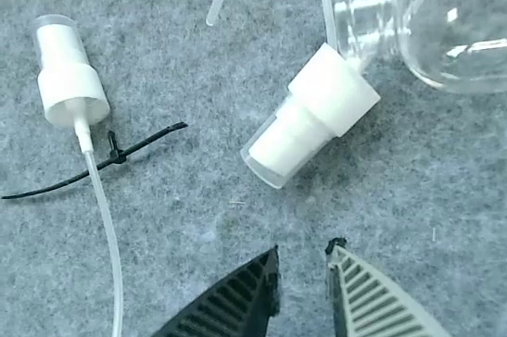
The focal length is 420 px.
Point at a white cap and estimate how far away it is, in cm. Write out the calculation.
Pixel: (328, 99)
Opposite edges: (253, 170), (354, 69)
Size in the image = √((354 - 253)² + (170 - 69)²) = 143 px
Actual size ≈ 4.1 cm
Distance = focal length · actual size / size in the image = 420 · 4.1 / 143 = 12.0 cm
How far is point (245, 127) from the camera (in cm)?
14.7
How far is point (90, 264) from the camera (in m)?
0.18
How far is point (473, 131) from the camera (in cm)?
11.9
